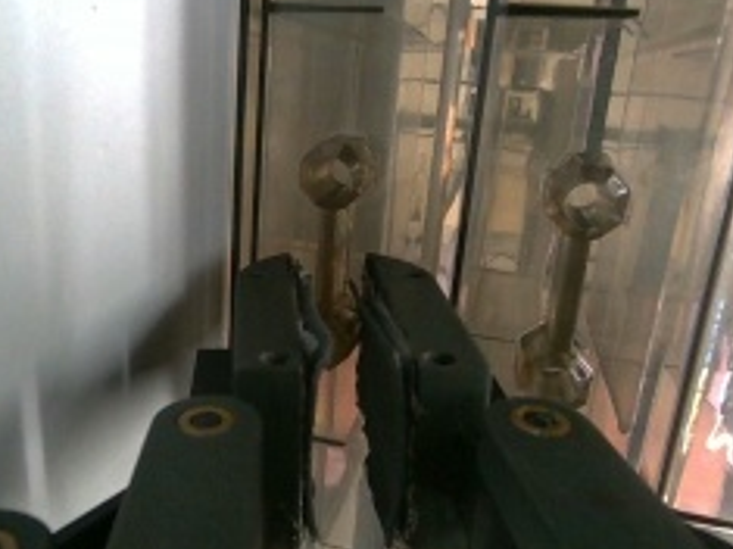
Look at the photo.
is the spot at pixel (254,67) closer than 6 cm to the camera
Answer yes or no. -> no
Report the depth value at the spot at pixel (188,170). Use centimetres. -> about 9.5 cm
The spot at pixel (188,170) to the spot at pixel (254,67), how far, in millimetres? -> about 17 mm
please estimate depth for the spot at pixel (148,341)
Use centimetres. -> about 9.1 cm
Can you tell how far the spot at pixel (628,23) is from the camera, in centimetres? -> about 7.8 cm
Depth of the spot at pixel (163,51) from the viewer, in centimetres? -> about 8.4 cm
